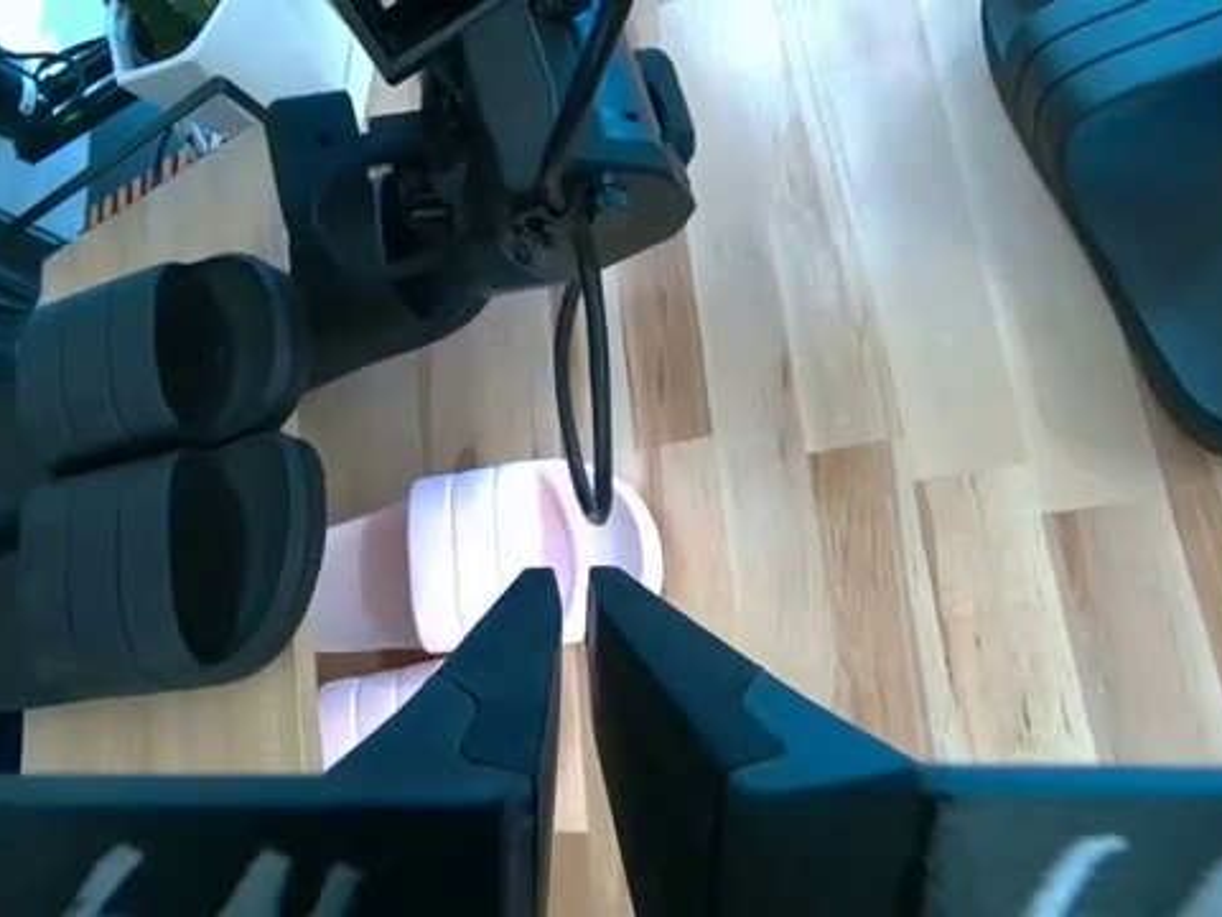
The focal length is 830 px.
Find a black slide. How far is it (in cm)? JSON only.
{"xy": [146, 597], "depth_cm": 32.3}
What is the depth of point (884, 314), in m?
0.403
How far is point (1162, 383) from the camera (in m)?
0.328
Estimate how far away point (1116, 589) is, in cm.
33.4
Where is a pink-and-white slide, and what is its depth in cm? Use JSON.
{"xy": [423, 559], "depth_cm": 42.9}
